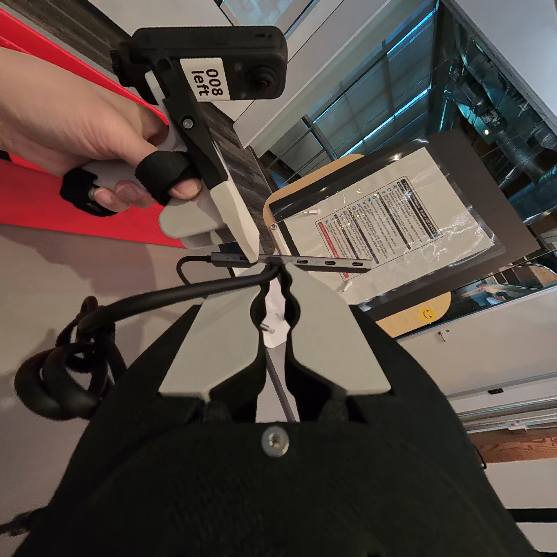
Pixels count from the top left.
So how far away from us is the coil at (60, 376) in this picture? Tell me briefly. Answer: From where the picture was taken, the coil at (60, 376) is about 67mm away.
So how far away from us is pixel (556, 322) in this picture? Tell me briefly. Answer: From where the picture was taken, pixel (556, 322) is about 2799mm away.
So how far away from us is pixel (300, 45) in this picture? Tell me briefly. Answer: From where the picture was taken, pixel (300, 45) is about 2705mm away.
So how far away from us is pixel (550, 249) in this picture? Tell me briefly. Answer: From where the picture was taken, pixel (550, 249) is about 2806mm away.
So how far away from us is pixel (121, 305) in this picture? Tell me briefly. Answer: From where the picture was taken, pixel (121, 305) is about 75mm away.
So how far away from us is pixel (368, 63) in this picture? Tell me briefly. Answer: From where the picture was taken, pixel (368, 63) is about 3418mm away.
